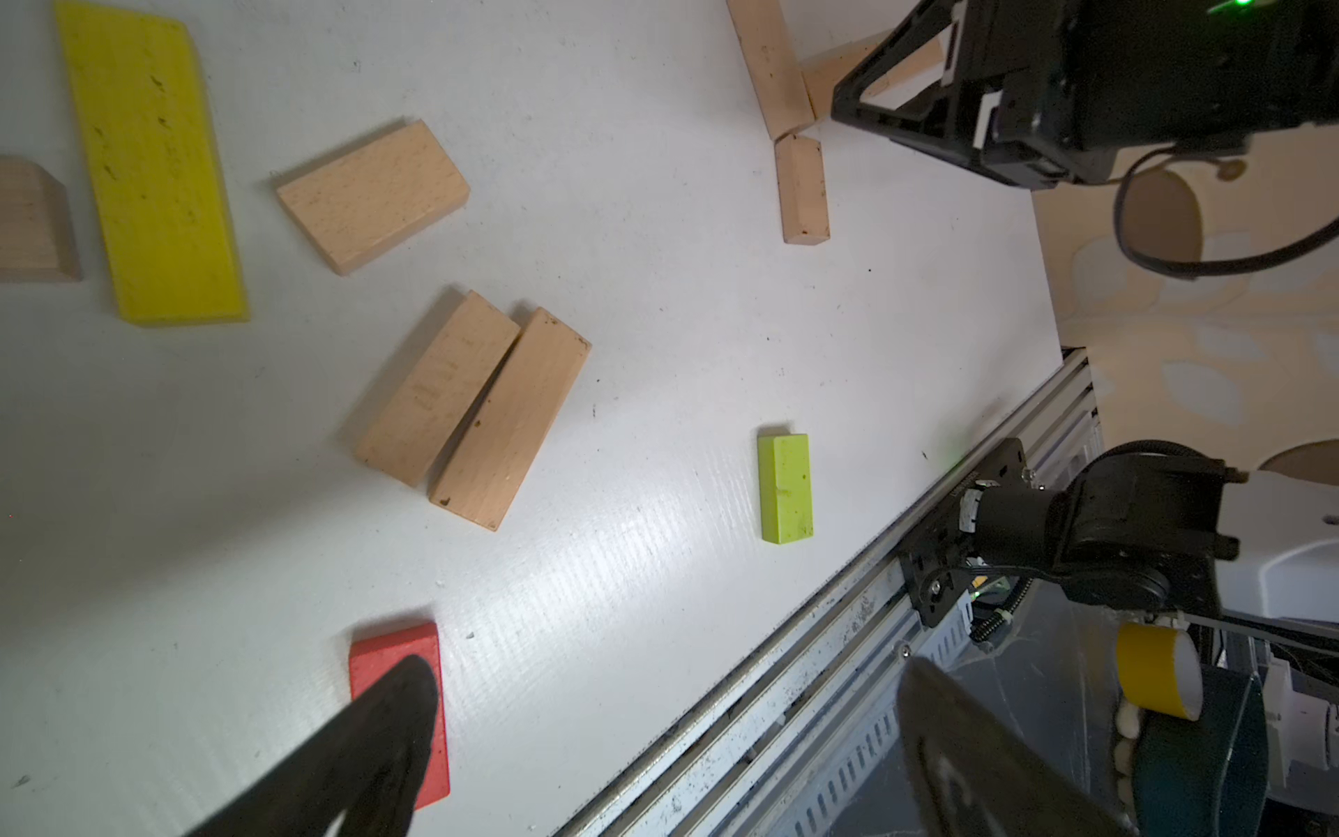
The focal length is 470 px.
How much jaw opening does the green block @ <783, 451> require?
I'd say 32 millimeters.

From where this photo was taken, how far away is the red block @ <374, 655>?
That's 169 millimeters.

